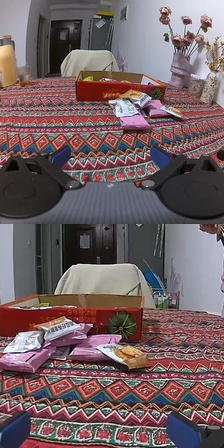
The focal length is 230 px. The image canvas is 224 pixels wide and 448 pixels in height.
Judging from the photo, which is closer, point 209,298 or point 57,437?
point 57,437

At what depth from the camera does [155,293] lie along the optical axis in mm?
2120

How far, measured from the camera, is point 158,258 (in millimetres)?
3068

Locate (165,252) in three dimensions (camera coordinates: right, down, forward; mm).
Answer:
(724, -1132, 2959)

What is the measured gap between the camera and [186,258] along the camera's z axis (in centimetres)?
190.3

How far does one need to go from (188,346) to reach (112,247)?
15.376 ft

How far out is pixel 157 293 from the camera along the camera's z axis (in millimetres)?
2094

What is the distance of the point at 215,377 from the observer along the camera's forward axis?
0.304 m

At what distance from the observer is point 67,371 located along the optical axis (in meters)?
0.324

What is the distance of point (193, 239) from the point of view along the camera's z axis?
1644 millimetres

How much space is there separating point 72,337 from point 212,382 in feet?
0.734

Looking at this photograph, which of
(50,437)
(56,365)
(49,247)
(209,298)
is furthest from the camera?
(49,247)

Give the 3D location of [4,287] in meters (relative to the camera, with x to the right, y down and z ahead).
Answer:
(-1.411, -0.667, 2.827)

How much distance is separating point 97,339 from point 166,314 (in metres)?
0.399

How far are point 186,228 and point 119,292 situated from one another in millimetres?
1009

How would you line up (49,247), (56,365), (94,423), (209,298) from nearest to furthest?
(94,423) < (56,365) < (209,298) < (49,247)

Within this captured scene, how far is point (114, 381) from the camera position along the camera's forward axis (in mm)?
301

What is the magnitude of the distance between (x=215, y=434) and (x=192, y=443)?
0.055ft

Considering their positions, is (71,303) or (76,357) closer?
(76,357)

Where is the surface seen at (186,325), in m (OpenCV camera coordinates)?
(0.200, -0.030, 0.605)

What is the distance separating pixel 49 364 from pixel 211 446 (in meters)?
0.308

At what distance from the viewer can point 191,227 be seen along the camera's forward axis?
5.412 feet

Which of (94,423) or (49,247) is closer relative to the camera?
(94,423)
